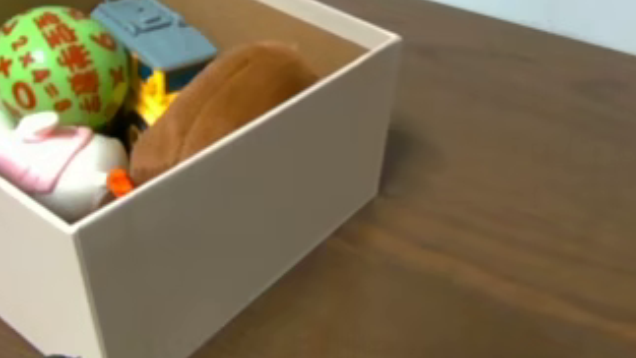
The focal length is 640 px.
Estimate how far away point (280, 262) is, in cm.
30.9
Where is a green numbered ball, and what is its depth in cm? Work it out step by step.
Pixel: (56, 56)
Edges: (52, 111), (65, 7)
Span in the image = sqrt((65 - 52)^2 + (111 - 7)^2) = 105 px
True span: about 5.2 cm
Depth = focal length * true span / span in the image = 640 * 5.2 / 105 = 31.7 cm
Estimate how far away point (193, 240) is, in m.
0.24
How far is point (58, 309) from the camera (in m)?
0.23
